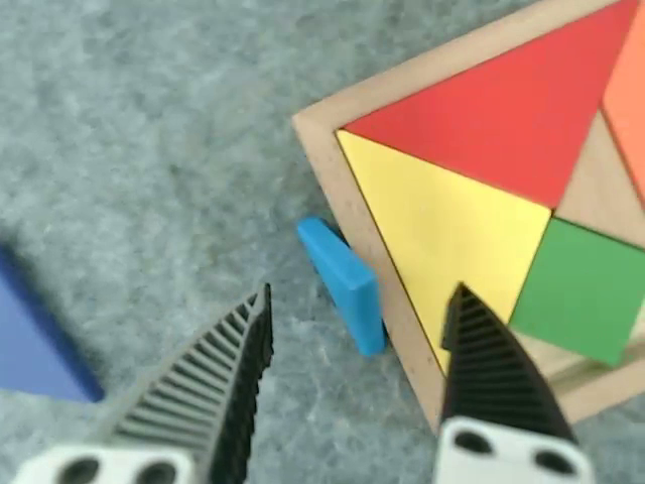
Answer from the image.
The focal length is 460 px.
- the red triangle seen at (495, 120) range from camera: 127 mm
- Euclidean the red triangle seen at (495, 120)–the green square seen at (579, 292): 54 mm
- the grey mat seen at (152, 152) depth (from camera): 134 mm
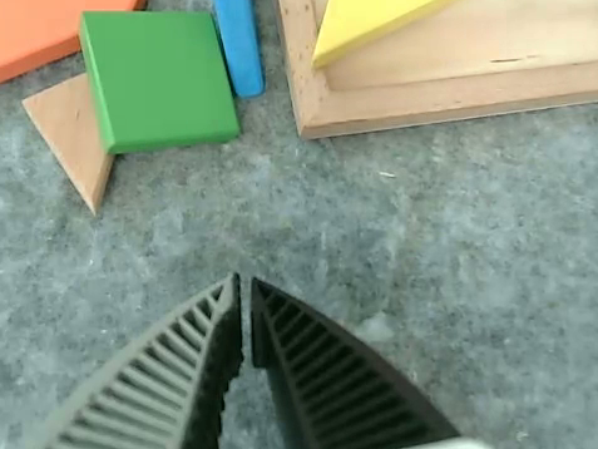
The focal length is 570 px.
- the tan triangle seen at (74, 143) range from camera: 152 mm
- Euclidean the tan triangle seen at (74, 143)–the orange parallelogram seen at (62, 0): 42 mm
- the orange parallelogram seen at (62, 0) depth (from camera): 158 mm
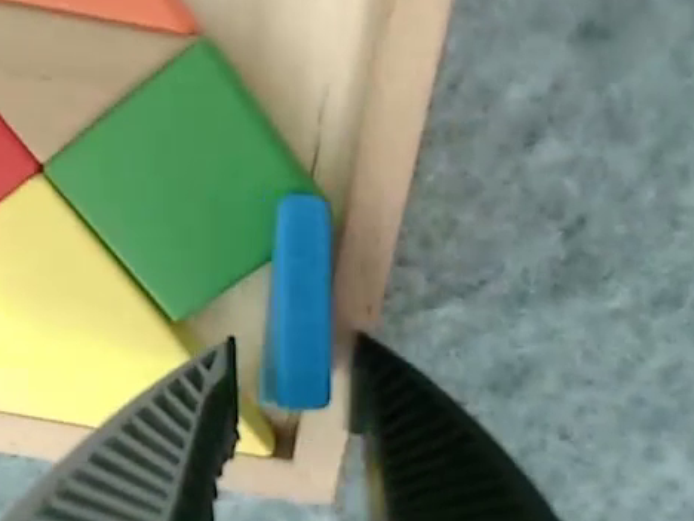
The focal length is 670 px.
- the tray seen at (410, 109) range from camera: 102 mm
- Euclidean pixel (650, 164)–the tray seen at (410, 109): 38 mm
- pixel (398, 189) depth (from camera): 107 mm
